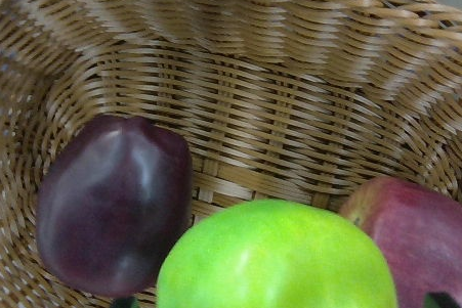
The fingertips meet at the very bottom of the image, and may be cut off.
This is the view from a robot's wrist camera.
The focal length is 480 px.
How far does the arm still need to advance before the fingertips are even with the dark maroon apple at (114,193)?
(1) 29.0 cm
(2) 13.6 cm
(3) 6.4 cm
3
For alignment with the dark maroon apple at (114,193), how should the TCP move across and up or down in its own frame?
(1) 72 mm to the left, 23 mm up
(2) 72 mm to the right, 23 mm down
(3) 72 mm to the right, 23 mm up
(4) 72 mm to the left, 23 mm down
1
